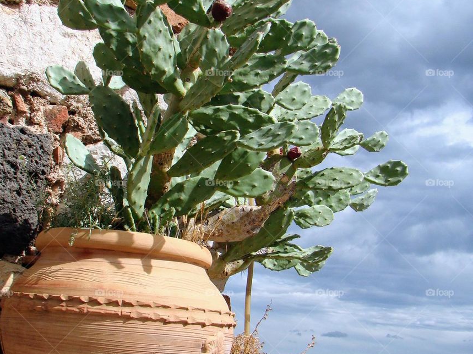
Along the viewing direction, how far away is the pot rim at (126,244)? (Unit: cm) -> The camera is 186.5 centimeters from the pot rim at (126,244).
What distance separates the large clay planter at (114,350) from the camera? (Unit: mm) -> Roughly 1753 millimeters from the viewpoint.
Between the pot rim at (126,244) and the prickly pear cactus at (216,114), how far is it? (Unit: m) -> 0.389 meters
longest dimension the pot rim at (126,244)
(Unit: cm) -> Estimated 40.5 centimeters.
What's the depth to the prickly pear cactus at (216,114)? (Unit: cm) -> About 195.9 centimeters.
